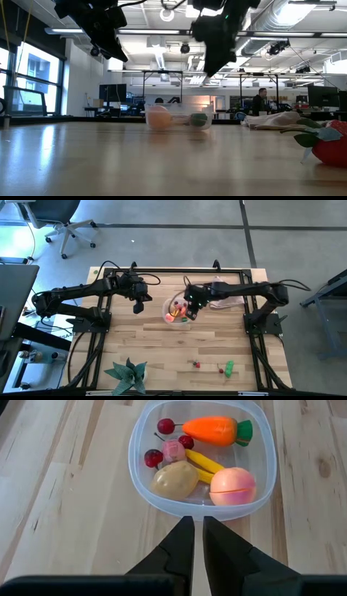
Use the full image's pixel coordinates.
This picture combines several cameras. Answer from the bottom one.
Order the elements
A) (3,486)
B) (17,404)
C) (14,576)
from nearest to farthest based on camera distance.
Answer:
(14,576)
(3,486)
(17,404)

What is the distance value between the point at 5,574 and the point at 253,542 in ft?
0.922

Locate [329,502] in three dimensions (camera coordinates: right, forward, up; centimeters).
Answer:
(21.0, 30.8, -0.7)

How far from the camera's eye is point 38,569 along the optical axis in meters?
0.265

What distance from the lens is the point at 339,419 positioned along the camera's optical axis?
0.367 metres

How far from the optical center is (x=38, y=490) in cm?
30.1

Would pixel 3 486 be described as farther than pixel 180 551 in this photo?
Yes

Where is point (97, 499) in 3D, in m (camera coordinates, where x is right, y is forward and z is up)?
(-0.096, 0.300, -0.002)

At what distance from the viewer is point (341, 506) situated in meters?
0.307

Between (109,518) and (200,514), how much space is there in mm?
111

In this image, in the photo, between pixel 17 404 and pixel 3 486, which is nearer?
pixel 3 486

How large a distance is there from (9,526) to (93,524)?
9.7 centimetres

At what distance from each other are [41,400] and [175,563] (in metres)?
0.397

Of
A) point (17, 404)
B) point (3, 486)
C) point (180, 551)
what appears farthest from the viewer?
point (17, 404)

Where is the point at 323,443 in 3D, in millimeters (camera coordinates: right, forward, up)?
(230, 347, 83)

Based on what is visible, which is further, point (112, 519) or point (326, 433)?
point (326, 433)

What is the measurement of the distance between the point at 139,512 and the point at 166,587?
26.3cm

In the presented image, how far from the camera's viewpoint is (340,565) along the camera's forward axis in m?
0.277

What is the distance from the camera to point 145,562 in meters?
0.064

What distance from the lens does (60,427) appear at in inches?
13.41

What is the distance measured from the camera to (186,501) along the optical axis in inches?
11.74

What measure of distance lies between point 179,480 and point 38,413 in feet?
0.805

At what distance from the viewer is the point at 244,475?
10.63 inches
